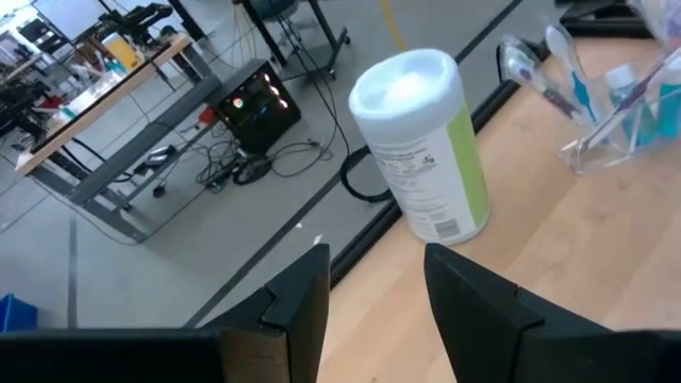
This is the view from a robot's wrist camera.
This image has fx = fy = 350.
How far to the left or right of where the gripper is pointing is the white cap at (620, 76)? Write numbers in words. right twenty-eight centimetres
Where is the white cap at (620, 76) vertically relative to where my hand is pointing, in the wrist camera image? Write numbers in words. up five centimetres
How far in front of the tool tip does the white cap at (620, 76) sit along the gripper's pointing direction, ignoring sideways offset? Write numbers in words. twenty-nine centimetres
